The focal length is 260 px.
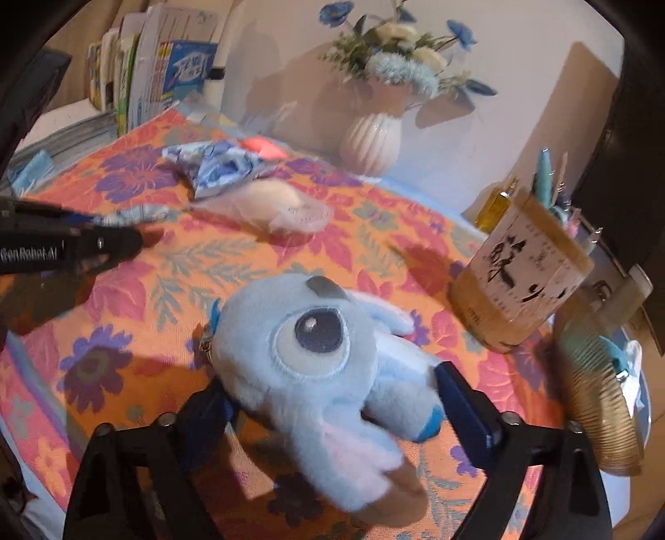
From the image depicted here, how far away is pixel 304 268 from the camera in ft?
0.614

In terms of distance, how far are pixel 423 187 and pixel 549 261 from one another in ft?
1.225

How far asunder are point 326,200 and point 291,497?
277 millimetres

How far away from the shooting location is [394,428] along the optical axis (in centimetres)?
8.7

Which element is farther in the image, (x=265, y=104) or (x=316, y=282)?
(x=265, y=104)

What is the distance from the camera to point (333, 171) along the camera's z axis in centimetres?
35.7

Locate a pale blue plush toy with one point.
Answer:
[324,357]

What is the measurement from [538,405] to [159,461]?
10.40 inches

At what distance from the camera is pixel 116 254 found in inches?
4.77

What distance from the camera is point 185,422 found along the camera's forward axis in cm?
6.7

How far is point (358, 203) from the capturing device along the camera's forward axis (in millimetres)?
300

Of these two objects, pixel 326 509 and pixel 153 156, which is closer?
pixel 326 509

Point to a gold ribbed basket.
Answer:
(599, 398)

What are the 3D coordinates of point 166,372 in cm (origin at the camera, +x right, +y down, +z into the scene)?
(-8.4, 3.9, 10.3)

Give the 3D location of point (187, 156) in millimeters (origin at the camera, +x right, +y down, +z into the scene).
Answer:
(-152, -141, 202)

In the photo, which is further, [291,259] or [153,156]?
[153,156]

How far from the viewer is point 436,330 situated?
7.37 inches

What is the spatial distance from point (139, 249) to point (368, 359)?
0.546 feet

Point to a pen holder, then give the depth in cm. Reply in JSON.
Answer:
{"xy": [519, 286], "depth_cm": 15.7}

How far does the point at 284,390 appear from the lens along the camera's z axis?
7.6 centimetres
